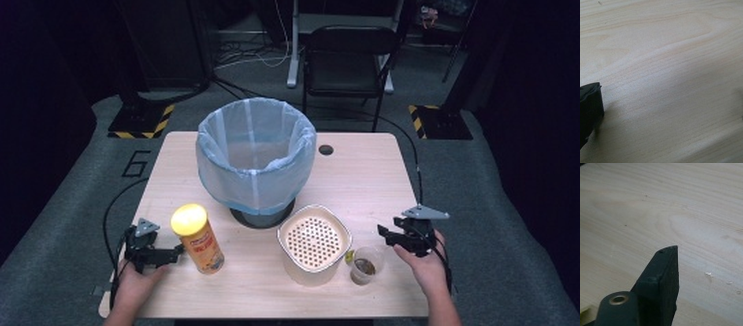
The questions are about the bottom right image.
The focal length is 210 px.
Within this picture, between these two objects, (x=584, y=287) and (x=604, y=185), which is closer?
(x=584, y=287)

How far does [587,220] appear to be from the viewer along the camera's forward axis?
9.20 inches

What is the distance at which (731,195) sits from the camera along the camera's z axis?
213mm

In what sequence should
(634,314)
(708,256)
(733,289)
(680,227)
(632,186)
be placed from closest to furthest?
(634,314), (733,289), (708,256), (680,227), (632,186)

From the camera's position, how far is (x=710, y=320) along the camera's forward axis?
0.150 metres

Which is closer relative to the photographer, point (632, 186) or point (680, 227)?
point (680, 227)

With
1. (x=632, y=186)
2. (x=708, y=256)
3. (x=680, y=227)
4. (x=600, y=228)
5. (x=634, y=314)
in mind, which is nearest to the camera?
(x=634, y=314)

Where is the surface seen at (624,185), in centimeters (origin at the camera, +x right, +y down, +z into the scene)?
(-4.0, -6.6, 25.4)

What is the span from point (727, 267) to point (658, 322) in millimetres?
110

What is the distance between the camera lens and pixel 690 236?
0.195 meters

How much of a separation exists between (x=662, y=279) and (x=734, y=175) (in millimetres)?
197

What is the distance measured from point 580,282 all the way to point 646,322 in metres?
0.132

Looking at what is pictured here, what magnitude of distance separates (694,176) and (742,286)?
0.465 feet

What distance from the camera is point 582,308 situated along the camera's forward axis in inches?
7.10

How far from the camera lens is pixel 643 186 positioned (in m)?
0.246

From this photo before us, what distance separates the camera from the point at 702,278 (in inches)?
6.68

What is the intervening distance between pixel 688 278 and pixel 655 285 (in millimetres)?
104

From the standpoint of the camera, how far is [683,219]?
0.208 metres

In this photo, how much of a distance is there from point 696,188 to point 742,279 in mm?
116

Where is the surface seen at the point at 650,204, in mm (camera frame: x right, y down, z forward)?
(-10, -42, 229)

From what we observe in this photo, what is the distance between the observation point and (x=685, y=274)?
17.5 cm

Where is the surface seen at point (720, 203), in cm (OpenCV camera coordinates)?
(6.0, -4.3, 21.0)

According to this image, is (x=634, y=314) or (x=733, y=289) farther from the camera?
(x=733, y=289)
